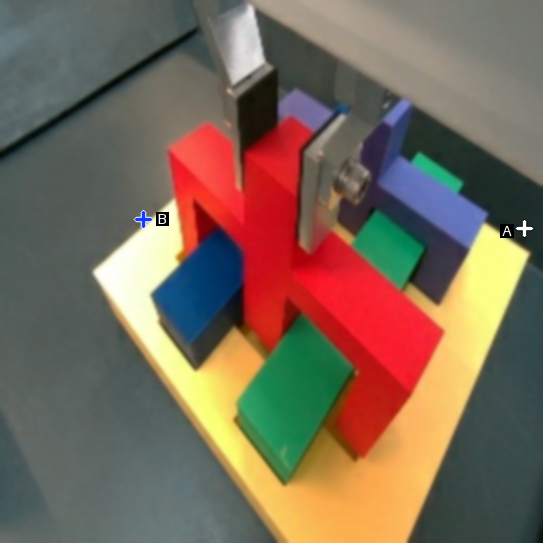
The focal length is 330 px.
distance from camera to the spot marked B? ~32.9 cm.
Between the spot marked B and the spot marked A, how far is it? ~36.3 cm.
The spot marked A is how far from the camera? ~30.3 cm.
